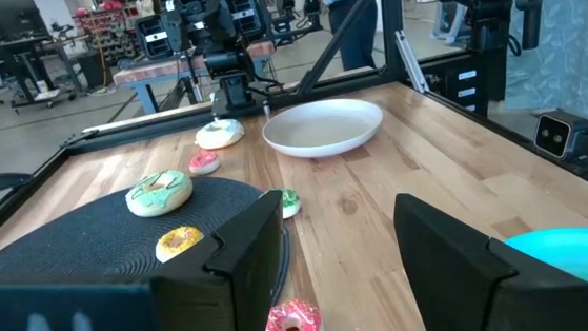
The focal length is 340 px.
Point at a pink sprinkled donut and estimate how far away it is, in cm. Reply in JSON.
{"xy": [205, 162], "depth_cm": 53.1}
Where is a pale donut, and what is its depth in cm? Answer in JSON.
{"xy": [161, 191], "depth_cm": 44.2}
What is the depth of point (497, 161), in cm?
42.9
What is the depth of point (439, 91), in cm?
84.0
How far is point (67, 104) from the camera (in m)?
4.186
